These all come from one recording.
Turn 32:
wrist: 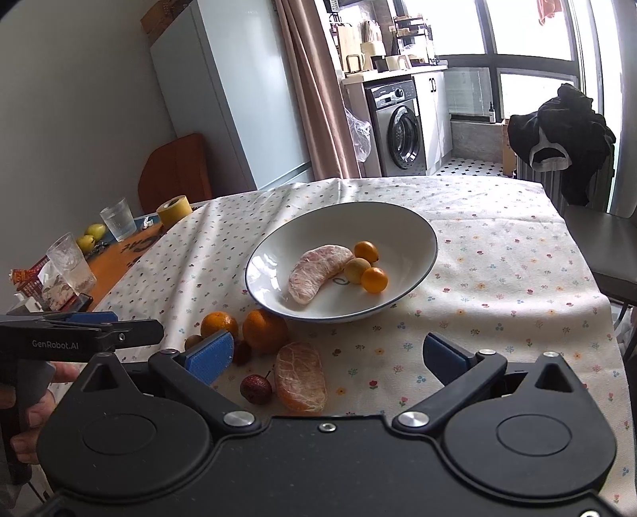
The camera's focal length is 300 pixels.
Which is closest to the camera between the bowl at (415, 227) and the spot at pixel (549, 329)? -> The spot at pixel (549, 329) is nearer.
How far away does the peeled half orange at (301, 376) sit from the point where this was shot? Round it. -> Looks like 22 cm.
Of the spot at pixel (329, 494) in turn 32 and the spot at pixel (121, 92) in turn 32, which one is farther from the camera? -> The spot at pixel (121, 92) in turn 32, I'd say.
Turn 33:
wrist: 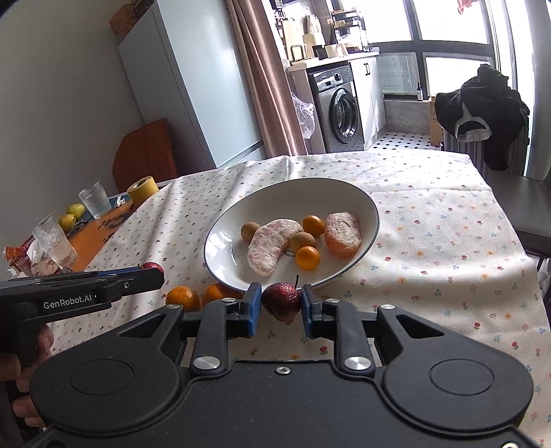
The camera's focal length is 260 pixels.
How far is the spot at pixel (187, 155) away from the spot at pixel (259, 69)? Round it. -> Best guess: 56 cm.
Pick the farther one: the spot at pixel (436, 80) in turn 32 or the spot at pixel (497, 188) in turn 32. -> The spot at pixel (436, 80) in turn 32 is the more distant one.
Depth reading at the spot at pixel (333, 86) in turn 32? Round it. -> That's 120 cm.
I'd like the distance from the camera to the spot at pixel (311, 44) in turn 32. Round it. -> Roughly 105 cm.
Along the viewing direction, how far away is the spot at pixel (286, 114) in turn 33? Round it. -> The spot at pixel (286, 114) in turn 33 sits about 130 cm away.
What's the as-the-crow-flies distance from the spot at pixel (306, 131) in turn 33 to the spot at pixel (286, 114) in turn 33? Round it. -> The distance is about 28 cm.
